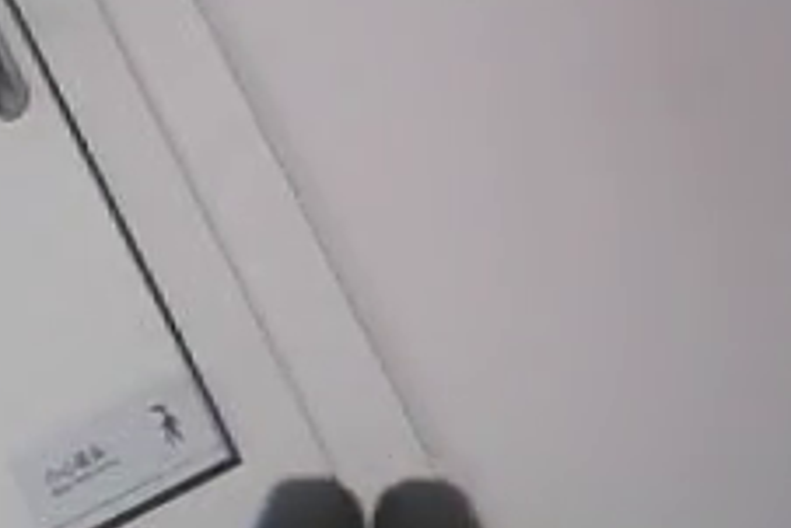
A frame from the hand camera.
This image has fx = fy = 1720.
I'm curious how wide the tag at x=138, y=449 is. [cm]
4.7 cm
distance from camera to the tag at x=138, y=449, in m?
0.871 m
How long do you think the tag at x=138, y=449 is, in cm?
10.0 cm
